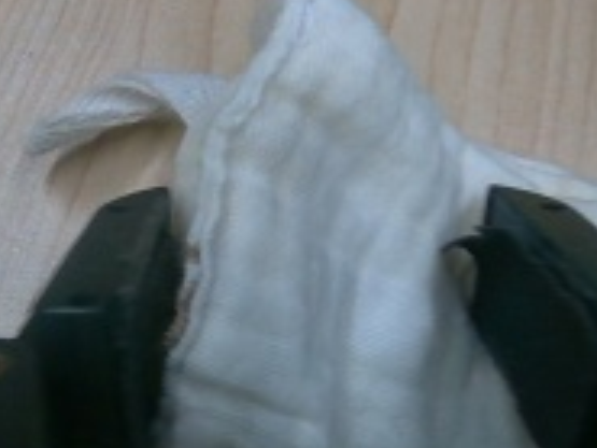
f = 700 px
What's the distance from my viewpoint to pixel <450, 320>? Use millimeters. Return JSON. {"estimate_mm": 93}
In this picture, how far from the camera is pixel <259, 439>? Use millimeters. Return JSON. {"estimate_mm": 81}
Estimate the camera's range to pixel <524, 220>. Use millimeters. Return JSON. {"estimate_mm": 88}
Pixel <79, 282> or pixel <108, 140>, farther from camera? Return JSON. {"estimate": "pixel <108, 140>"}
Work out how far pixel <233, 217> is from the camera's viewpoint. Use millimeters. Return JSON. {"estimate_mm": 87}
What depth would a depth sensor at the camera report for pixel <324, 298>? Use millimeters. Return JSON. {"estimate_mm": 89}
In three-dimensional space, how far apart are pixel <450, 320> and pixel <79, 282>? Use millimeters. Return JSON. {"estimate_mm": 48}
